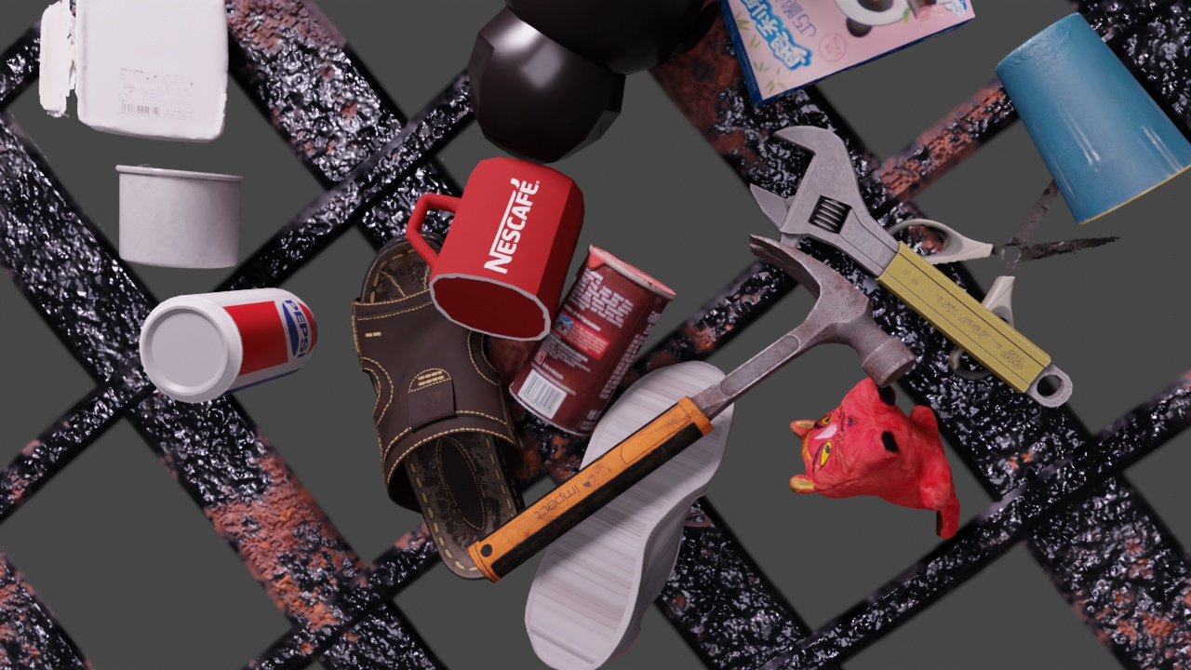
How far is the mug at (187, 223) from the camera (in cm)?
63.9
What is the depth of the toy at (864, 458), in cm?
61.5
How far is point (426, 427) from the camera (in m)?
0.591
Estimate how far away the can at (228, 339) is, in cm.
60.8
